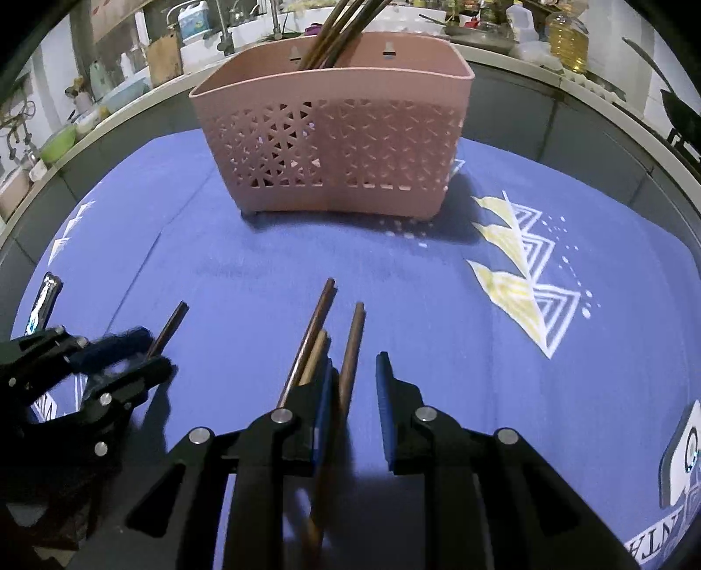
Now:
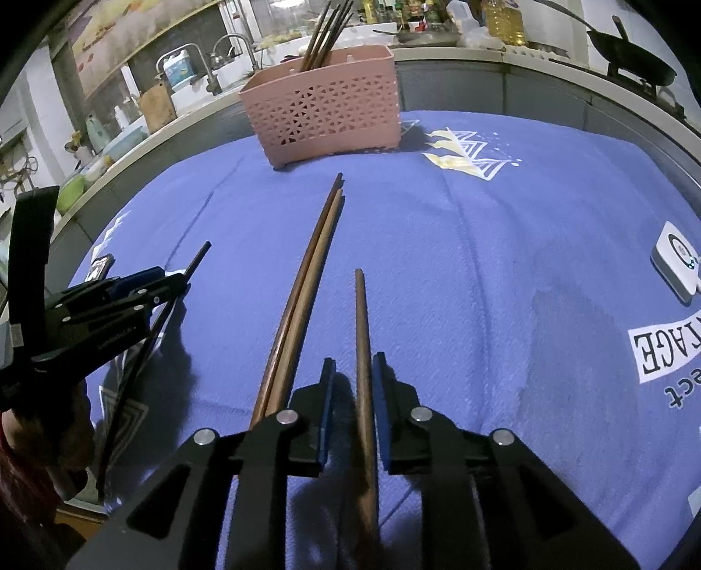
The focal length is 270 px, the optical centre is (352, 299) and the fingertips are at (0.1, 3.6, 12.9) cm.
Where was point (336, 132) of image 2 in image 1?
[341, 184]
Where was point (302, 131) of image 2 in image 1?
[285, 173]
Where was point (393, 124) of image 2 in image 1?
[437, 190]
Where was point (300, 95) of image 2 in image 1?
[287, 114]
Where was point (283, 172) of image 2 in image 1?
[252, 228]
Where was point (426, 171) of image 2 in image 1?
[470, 304]
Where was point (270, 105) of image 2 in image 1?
[236, 123]
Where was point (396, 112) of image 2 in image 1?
[447, 171]
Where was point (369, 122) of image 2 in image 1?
[400, 180]
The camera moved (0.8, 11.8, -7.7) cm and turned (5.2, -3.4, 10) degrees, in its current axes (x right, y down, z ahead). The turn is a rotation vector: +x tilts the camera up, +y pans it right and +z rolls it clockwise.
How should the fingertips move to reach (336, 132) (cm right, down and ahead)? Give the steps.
In image 1: (341, 184)
Lens distortion: too large to triangulate
Depth ≈ 24.1 cm
Right of the camera ≈ -1.7 cm
Down from the camera ≈ -17.3 cm
From the fingertips = (right, down, depth) - fingertips = (-1.7, -17.3, 24.1) - (0.1, 3.6, 12.9) = (-1.8, -20.9, 11.2) cm
If I closed now, would that point be between the fingertips? no
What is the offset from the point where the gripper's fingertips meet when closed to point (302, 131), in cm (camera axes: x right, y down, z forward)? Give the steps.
In image 1: (285, 173)
Lens distortion: too large to triangulate
Depth ≈ 24.0 cm
Right of the camera ≈ -5.3 cm
Down from the camera ≈ -17.6 cm
From the fingertips = (right, down, depth) - fingertips = (-5.3, -17.6, 24.0) - (0.1, 3.6, 12.9) = (-5.4, -21.2, 11.1) cm
If I closed now, would that point be between the fingertips? no
